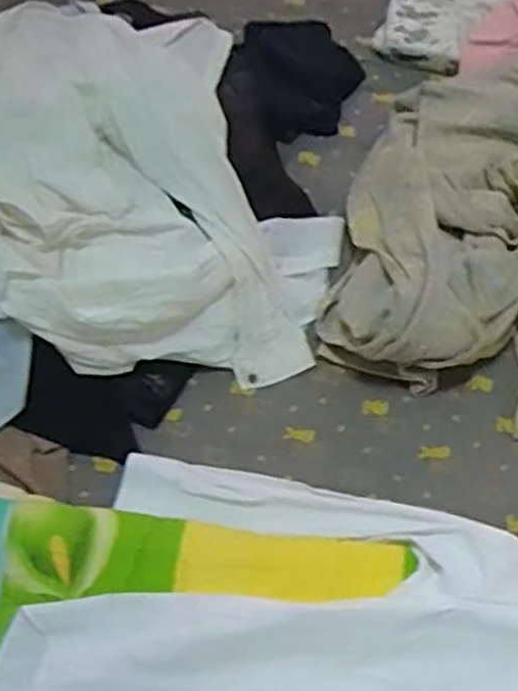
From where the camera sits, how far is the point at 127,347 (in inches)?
41.53

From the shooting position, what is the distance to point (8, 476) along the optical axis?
39.96 inches

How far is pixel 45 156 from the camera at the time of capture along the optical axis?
108.5 centimetres

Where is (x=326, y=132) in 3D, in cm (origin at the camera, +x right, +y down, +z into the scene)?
(11.9, -35.8, 136.5)

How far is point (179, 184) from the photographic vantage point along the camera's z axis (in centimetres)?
113.1

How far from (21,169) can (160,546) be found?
0.55 metres

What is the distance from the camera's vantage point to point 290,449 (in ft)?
3.39

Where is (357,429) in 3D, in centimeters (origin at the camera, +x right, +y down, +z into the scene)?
(13.8, 11.9, 104.6)

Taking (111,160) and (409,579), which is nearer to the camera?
(409,579)

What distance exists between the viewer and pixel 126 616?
779 mm

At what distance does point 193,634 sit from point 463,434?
484mm

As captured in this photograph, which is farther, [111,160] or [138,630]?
[111,160]

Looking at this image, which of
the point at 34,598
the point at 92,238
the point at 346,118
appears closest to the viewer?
the point at 34,598

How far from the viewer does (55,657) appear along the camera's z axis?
77.4 cm

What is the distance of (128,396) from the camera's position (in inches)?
42.72

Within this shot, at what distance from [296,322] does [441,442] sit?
0.28 metres

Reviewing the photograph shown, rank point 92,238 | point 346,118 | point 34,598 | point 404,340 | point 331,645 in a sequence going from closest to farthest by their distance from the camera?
point 331,645
point 34,598
point 404,340
point 92,238
point 346,118

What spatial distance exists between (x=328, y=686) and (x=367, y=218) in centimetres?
69.7

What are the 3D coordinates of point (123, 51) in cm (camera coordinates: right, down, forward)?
(-20.2, -43.6, 124.8)

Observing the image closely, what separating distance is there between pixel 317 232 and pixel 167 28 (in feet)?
1.30

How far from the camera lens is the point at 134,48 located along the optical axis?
1.25m

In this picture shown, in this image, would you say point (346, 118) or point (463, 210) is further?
point (346, 118)

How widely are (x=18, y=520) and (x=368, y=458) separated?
458 millimetres
